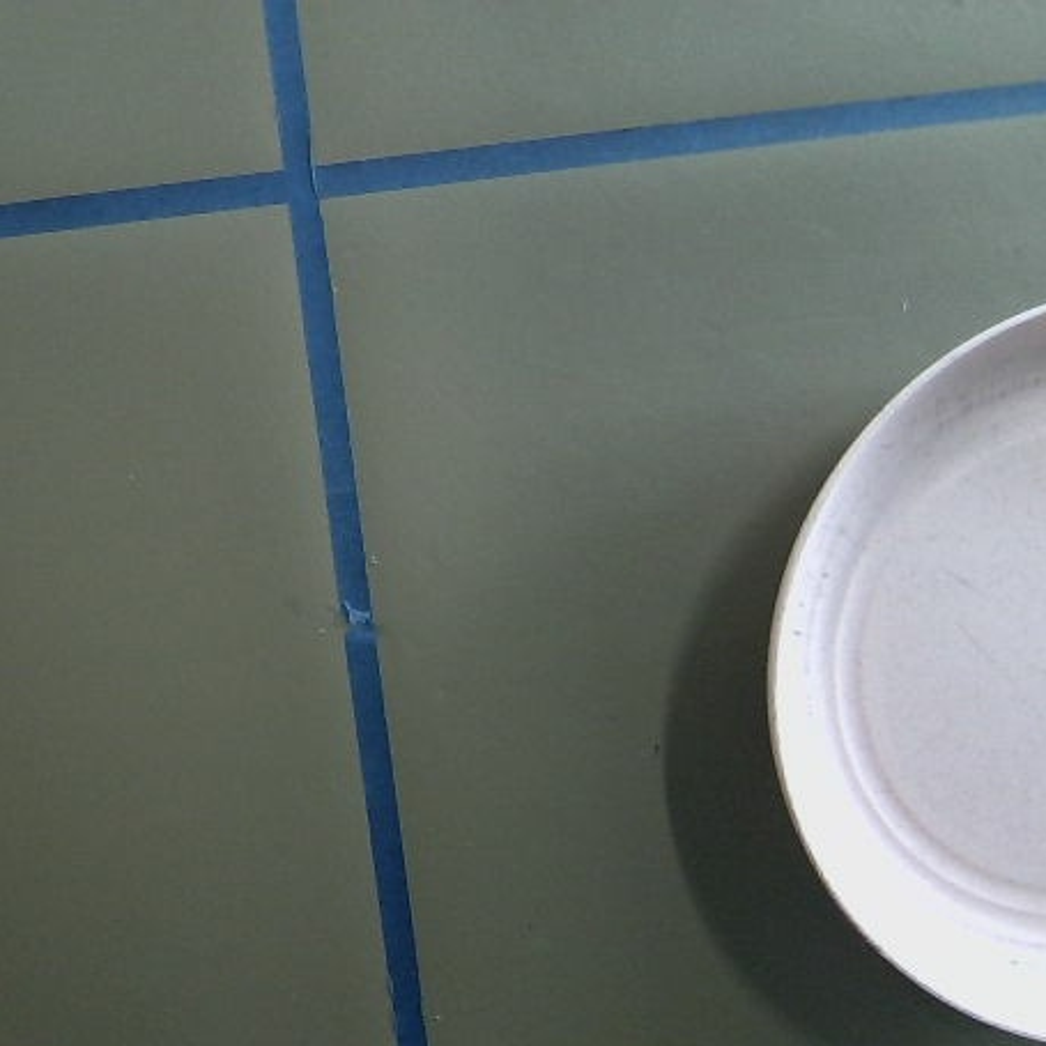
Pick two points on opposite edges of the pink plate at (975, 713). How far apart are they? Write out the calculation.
True size ≈ 18.3 cm
Edge pixels: (934, 364), (934, 994)
Size in pixels = 994 − 364 = 630 px
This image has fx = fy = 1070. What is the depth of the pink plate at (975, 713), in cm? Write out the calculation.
Depth = focal length × true size ÷ size in pixels = 1070 × 18.3 ÷ 630 = 31.1 cm
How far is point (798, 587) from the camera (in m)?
0.318
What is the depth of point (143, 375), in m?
0.326
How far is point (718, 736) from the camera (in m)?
0.339
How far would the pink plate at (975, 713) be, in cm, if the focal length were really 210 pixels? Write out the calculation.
Depth = focal length × true size ÷ size in pixels = 210 × 18.3 ÷ 630 = 6.1 cm
